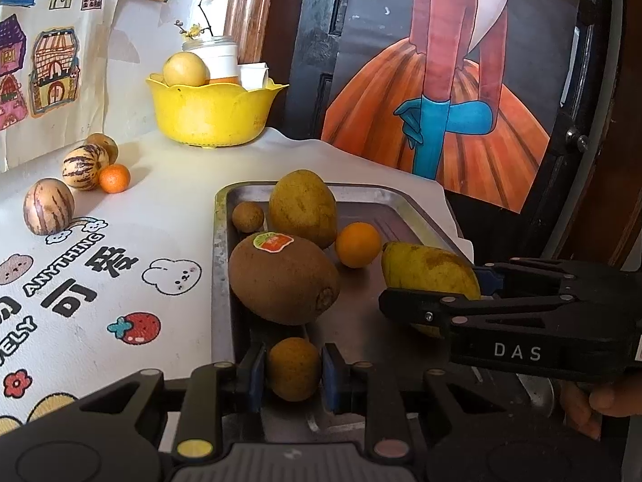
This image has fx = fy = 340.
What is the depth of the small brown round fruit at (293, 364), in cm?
14.6
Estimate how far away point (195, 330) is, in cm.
18.2
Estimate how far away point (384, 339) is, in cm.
19.7
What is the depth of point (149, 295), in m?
0.20
